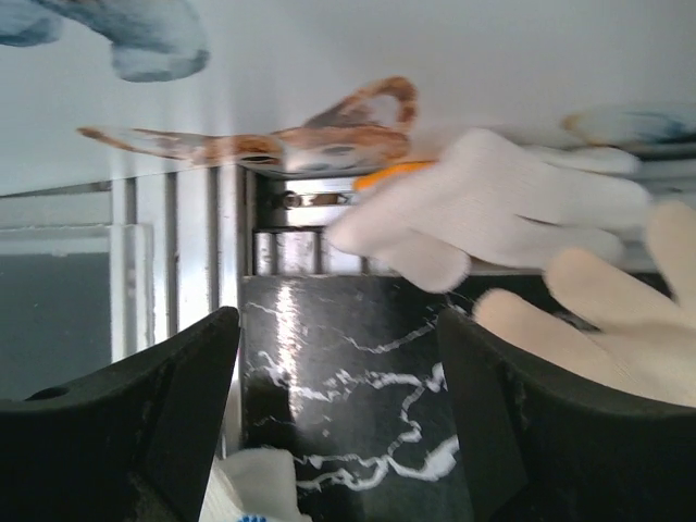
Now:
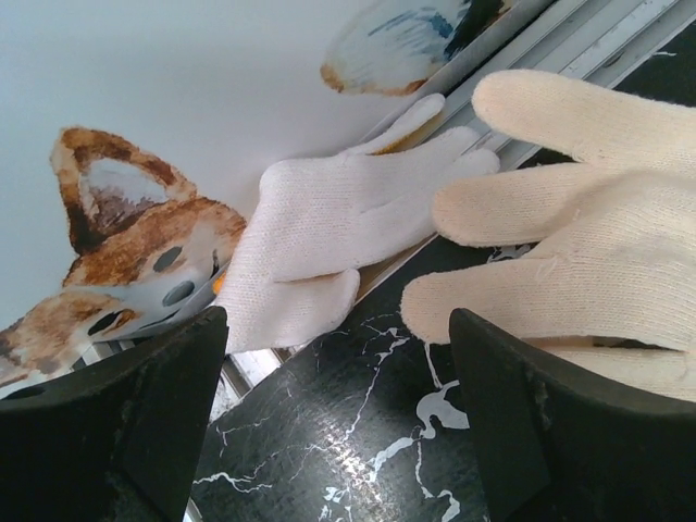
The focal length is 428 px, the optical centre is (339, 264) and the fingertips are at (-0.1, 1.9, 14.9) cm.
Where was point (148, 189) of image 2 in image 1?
[386, 118]
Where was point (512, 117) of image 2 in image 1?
[666, 243]
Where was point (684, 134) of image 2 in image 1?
out of view
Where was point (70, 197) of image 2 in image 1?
[345, 102]
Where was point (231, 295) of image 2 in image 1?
[368, 216]
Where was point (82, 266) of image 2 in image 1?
[294, 131]
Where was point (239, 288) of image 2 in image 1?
[378, 217]
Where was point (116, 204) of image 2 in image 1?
[360, 116]
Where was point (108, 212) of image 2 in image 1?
[350, 117]
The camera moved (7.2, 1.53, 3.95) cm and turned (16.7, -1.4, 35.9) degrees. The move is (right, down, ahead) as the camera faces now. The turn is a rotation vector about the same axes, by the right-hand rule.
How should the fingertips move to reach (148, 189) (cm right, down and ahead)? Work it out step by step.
Same point in image 1: (386, 118)
Lens distortion: small
Without the rotation = (386, 118) rotated by (-16.7, 1.4, -35.9) degrees = (340, 238)
Parallax in x = 340 - 148 = 192 px
Pixels from centre = 340 - 339 = 1 px
Depth = (focal length · move right - pixels from centre · move ahead) / parallax = (428 · 7.2 - 1 · 3.95) / 192 = (3081.6 - 3.95) / 192 = 3077.65 / 192 = 16.0 cm
Right of the camera = (x - centre x) · depth / focal length = (148 - 339) · 16.0 / 428 = -7.1 cm
Down from the camera = (y - centre y) · depth / focal length = (189 - 264) · 16.0 / 428 = -2.8 cm
Offset = (right, down, depth) - fingertips = (-7.1, -2.8, 16.0) - (-0.1, 1.9, 14.9) = (-7.0, -4.7, 1.1) cm
Would closing now pinch that exact spot? no
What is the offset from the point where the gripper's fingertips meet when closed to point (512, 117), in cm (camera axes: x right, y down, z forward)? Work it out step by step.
Same point in image 1: (666, 243)
Lens distortion: small
Without the rotation = (666, 243) rotated by (-16.7, 1.4, -35.9) degrees = (633, 172)
Parallax in x = 633 - 512 = 121 px
Pixels from centre = 633 - 339 = 294 px
Depth = (focal length · move right - pixels from centre · move ahead) / parallax = (428 · 7.2 - 294 · 3.95) / 121 = (3081.6 - 1161.3) / 121 = 1920.3 / 121 = 15.9 cm
Right of the camera = (x - centre x) · depth / focal length = (512 - 339) · 15.9 / 428 = 6.4 cm
Down from the camera = (y - centre y) · depth / focal length = (117 - 264) · 15.9 / 428 = -5.5 cm
Offset = (right, down, depth) - fingertips = (6.4, -5.5, 15.9) - (-0.1, 1.9, 14.9) = (6.5, -7.4, 1.0) cm
Would closing now pinch that exact spot? no
